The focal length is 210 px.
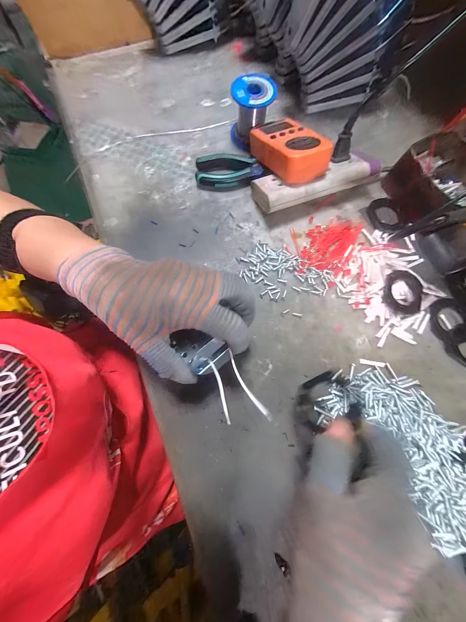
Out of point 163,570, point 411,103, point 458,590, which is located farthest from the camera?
point 163,570

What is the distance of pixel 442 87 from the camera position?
1.127 ft

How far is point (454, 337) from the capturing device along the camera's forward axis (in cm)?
27.0

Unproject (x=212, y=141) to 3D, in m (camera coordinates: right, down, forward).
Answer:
(-0.034, -0.277, 0.350)

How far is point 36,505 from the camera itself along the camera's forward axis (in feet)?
0.465

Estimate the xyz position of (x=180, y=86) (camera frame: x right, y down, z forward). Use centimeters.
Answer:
(-9.5, -40.8, 38.8)

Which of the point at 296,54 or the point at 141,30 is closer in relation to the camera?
the point at 296,54

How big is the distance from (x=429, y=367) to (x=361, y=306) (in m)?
0.106

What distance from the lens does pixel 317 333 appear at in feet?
0.897

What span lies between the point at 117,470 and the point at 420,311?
0.409 m

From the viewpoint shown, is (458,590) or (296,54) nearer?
(458,590)

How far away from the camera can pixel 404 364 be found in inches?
10.37

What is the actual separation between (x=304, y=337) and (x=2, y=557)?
28.9 centimetres

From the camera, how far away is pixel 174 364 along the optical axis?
0.178 m

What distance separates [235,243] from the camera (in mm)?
305

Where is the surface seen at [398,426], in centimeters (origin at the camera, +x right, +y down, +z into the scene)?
(18.1, 12.6, 23.3)

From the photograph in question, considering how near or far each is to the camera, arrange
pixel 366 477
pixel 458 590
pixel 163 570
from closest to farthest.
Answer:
1. pixel 366 477
2. pixel 458 590
3. pixel 163 570

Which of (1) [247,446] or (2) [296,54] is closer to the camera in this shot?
(1) [247,446]

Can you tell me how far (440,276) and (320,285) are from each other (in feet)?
0.553

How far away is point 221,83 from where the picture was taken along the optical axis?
15.23 inches

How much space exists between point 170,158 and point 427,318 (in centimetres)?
44.0

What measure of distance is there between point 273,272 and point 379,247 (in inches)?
6.03

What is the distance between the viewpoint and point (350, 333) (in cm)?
27.3
